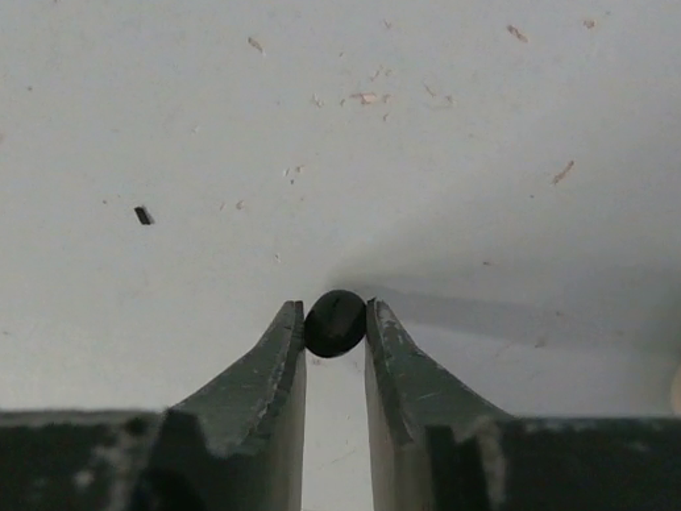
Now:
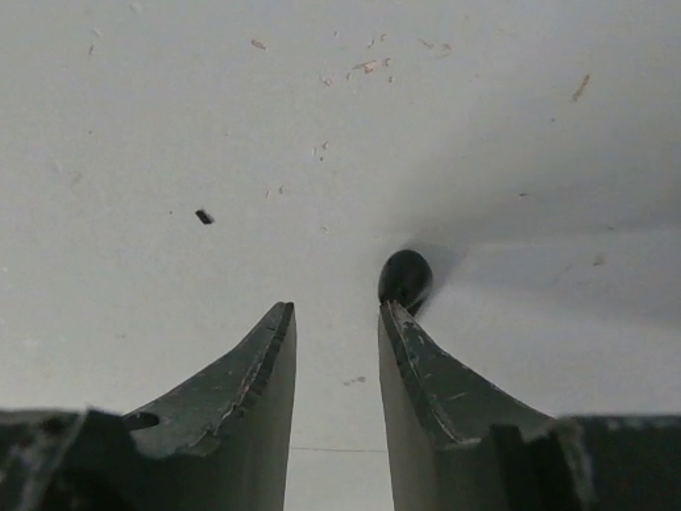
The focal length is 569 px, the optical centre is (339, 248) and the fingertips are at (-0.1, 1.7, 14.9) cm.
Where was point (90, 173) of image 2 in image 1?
[16, 135]
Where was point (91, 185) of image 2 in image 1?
[14, 149]
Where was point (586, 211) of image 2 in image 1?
[540, 292]
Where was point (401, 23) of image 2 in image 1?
[410, 63]
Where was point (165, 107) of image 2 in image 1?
[131, 83]
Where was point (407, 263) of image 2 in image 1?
[340, 306]
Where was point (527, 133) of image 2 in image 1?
[504, 203]
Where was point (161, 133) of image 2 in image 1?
[118, 111]
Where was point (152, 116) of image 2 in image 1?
[112, 90]
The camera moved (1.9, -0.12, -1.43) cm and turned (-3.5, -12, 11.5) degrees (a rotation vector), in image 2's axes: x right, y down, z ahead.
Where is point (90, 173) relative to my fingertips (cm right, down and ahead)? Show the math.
Same point in image 1: (16, 135)
Lens distortion: small
Corrected for the turn = (16, 135) rotated by (3.5, 12, -11.5) degrees = (138, 161)
Shift in x = 138 − 90 = 48 px
Pixels from centre = 138 − 339 = -201 px
Depth = (focal length × move right − pixels from centre × move ahead) / shift = (569 × 1.9 − (-201) × (-1.43)) / 48 = (1081.1 − 287.43) / 48 = 793.67 / 48 = 16.5 cm
Right of the camera = (x − centre x) × depth / focal length = (90 − 339) × 16.5 / 569 = -7.2 cm
Down from the camera = (y − centre y) × depth / focal length = (173 − 248) × 16.5 / 569 = -2.2 cm
From the fingertips = (right, down, depth) − fingertips = (-7.2, -2.2, 16.5) − (-0.1, 1.7, 14.9) = (-7.1, -3.9, 1.6) cm
Is that point where the fingertips would close? no
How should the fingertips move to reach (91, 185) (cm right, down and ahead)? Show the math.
Same point in image 1: (14, 149)
Lens distortion: small
Corrected for the turn = (14, 149) rotated by (3.5, 12, -11.5) degrees = (139, 174)
Shift in x = 139 − 91 = 48 px
Pixels from centre = 139 − 339 = -200 px
Depth = (focal length × move right − pixels from centre × move ahead) / shift = (569 × 1.9 − (-200) × (-1.43)) / 48 = (1081.1 − 286) / 48 = 795.1 / 48 = 16.6 cm
Right of the camera = (x − centre x) × depth / focal length = (91 − 339) × 16.6 / 569 = -7.2 cm
Down from the camera = (y − centre y) × depth / focal length = (185 − 248) × 16.6 / 569 = -1.8 cm
From the fingertips = (right, down, depth) − fingertips = (-7.2, -1.8, 16.6) − (-0.1, 1.7, 14.9) = (-7.1, -3.5, 1.7) cm
Is that point where the fingertips would close? no
